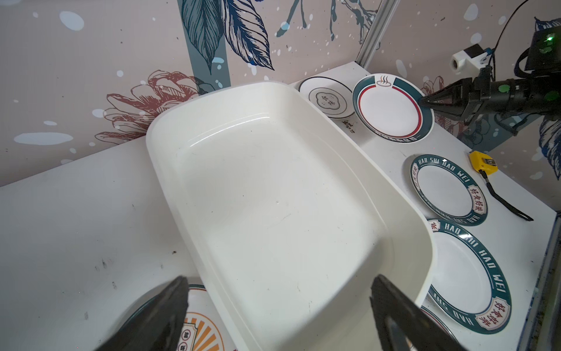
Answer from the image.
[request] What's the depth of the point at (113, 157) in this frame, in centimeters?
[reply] 39.5
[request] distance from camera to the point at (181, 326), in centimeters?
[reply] 8.9
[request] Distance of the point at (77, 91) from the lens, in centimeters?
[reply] 33.3
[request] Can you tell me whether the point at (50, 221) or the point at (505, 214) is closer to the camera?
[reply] point at (50, 221)
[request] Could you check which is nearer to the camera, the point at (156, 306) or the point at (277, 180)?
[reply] point at (156, 306)
